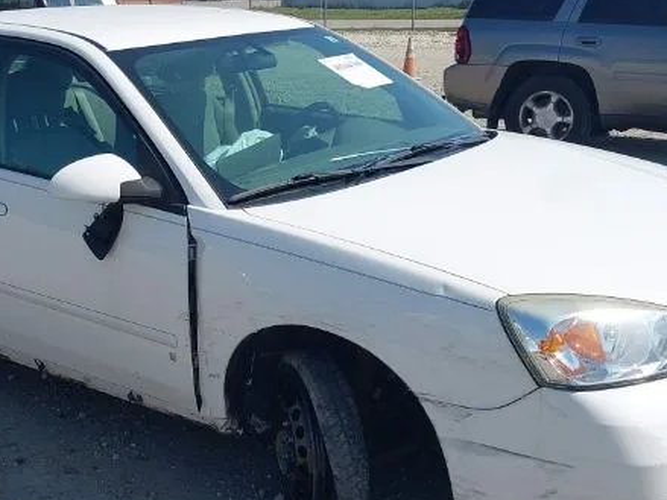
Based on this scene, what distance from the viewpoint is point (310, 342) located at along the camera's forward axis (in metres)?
3.52

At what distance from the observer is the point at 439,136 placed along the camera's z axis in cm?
446

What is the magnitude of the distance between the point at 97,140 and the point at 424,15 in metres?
40.0

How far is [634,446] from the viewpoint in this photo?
9.71 ft

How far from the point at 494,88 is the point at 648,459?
750 cm

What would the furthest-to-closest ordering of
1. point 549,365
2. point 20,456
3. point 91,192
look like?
point 20,456 > point 91,192 > point 549,365

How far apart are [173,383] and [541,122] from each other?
695 cm

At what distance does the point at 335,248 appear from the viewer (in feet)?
10.9

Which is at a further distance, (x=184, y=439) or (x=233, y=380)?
(x=184, y=439)

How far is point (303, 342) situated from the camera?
139 inches

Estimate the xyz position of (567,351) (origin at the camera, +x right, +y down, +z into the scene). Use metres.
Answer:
(0.62, 0.27, 3.01)

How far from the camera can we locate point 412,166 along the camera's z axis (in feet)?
13.3

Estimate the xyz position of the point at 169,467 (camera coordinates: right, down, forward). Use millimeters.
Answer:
(-620, 821, 4142)

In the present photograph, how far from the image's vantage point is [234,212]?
11.7 feet

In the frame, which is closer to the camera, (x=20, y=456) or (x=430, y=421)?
(x=430, y=421)

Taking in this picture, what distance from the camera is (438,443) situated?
324 cm

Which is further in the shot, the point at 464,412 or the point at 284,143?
the point at 284,143

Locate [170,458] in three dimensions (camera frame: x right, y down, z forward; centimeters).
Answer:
(-62, 80, 421)

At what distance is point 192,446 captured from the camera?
4.31m

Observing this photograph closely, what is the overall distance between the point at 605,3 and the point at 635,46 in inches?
20.1

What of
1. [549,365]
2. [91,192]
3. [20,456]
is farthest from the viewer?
[20,456]

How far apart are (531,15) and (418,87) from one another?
5.57 metres

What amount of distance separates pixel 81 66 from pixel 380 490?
1899mm
